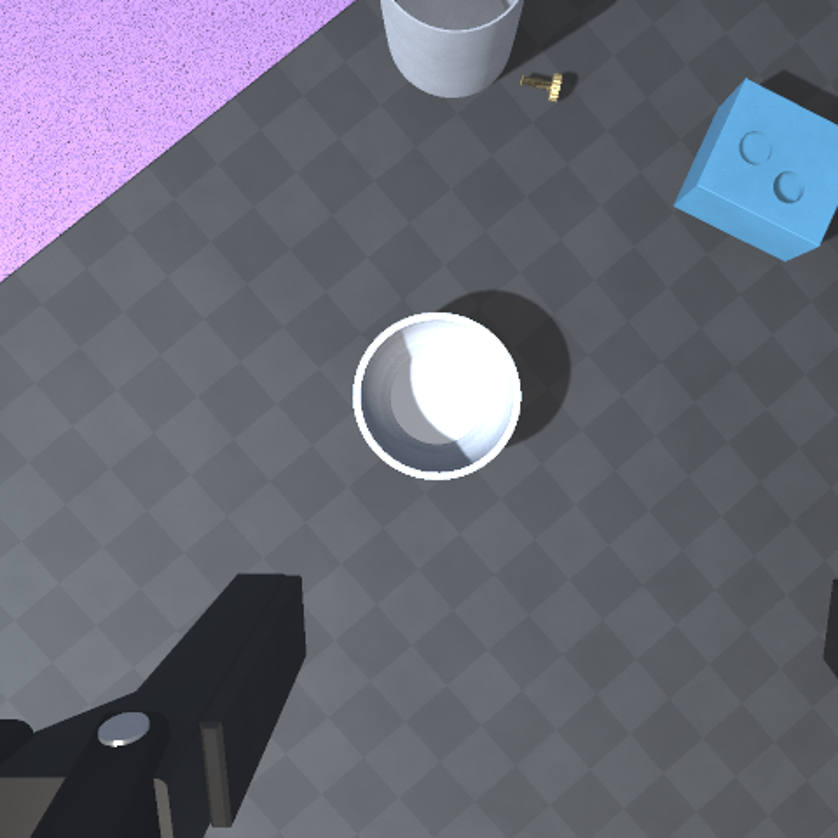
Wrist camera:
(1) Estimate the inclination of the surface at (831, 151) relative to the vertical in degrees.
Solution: approx. 90°
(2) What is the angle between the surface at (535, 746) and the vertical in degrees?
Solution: approx. 90°
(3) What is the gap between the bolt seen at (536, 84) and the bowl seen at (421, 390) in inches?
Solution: approx. 5.5 inches
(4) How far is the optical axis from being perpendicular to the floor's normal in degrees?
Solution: approx. 89°
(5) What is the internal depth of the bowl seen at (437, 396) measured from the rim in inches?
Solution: approx. 1.3 inches
